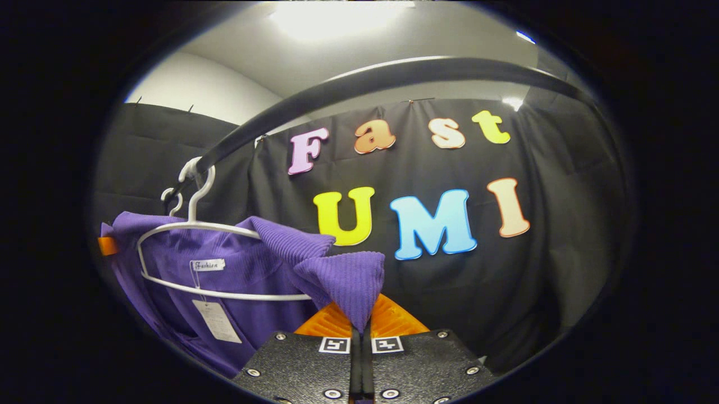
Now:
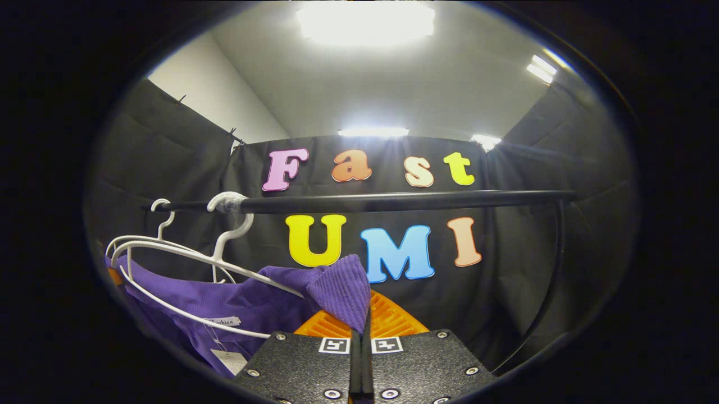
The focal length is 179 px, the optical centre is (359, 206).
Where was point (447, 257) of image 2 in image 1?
[490, 226]
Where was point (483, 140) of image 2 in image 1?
[509, 101]
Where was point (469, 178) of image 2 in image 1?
[504, 136]
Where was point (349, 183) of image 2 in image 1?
[373, 153]
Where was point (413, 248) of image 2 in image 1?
[450, 216]
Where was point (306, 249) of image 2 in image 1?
[336, 227]
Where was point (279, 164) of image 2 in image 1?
[301, 147]
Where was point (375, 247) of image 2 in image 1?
[407, 218]
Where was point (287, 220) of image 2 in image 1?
[315, 199]
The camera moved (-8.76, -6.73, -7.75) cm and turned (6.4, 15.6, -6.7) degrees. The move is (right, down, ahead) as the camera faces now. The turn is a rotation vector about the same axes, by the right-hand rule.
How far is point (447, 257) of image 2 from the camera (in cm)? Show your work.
In image 1: (490, 226)
Lens distortion: too large to triangulate
Depth by eye: about 80.5 cm
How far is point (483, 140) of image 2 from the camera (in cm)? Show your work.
In image 1: (509, 101)
Lens distortion: too large to triangulate
Depth by eye: about 244.7 cm
